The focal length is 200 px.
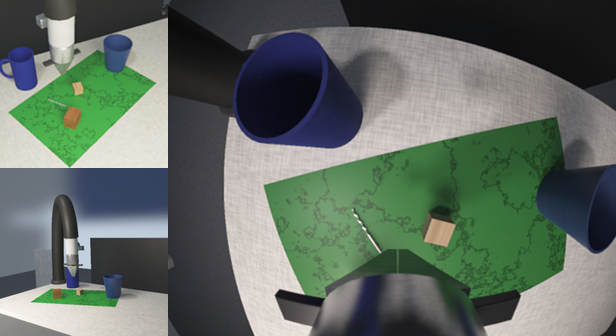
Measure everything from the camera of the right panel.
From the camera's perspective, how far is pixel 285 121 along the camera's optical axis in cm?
15.6

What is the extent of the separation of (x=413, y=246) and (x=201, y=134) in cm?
180.0

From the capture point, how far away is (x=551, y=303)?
0.210 m

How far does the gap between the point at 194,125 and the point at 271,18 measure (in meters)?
1.057

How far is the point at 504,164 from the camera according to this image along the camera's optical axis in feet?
0.650

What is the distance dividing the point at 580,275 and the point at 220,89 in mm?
574

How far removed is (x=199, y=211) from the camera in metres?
1.119

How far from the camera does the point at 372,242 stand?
205 millimetres

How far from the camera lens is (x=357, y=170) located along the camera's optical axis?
0.203 m

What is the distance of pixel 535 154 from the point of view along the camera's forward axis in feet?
0.643

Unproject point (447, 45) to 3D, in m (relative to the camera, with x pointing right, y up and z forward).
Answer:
(0.061, 0.138, 0.192)

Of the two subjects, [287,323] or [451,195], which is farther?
[287,323]

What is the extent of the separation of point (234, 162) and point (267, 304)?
0.219m

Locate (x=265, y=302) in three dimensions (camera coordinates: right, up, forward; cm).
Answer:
(-20.0, -20.8, 22.2)

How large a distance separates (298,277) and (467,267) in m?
0.211

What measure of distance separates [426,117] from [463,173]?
0.228 ft

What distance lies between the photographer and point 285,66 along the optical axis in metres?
0.124

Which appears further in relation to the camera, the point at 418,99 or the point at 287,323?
the point at 287,323

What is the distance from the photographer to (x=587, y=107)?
18.8 cm

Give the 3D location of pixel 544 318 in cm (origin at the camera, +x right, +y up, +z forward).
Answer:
(26.8, -27.5, 21.2)
